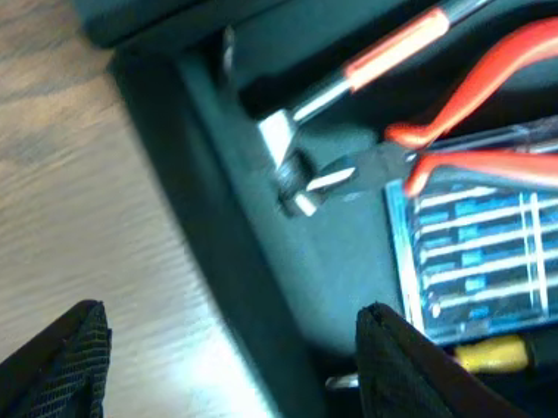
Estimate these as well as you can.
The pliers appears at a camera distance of fifteen centimetres.
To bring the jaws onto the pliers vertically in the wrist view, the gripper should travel four centimetres up.
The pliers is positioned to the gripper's right.
